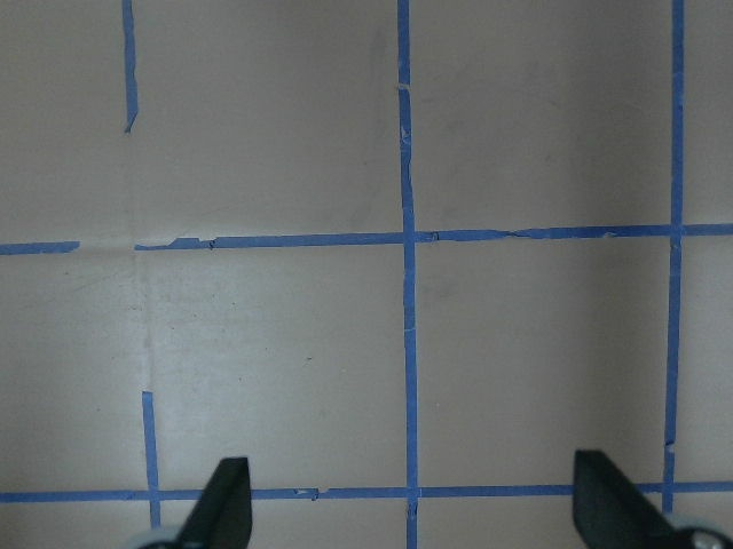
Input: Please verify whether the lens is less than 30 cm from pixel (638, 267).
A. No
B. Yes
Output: A. No
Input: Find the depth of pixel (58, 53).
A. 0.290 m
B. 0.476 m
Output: B. 0.476 m
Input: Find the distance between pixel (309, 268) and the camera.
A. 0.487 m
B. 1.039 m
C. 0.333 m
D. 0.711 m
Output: A. 0.487 m
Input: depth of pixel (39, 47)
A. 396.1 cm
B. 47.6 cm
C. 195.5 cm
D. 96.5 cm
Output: B. 47.6 cm
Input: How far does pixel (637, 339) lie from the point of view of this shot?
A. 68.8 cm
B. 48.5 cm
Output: B. 48.5 cm
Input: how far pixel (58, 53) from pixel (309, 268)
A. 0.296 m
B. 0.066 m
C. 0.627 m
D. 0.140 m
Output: A. 0.296 m
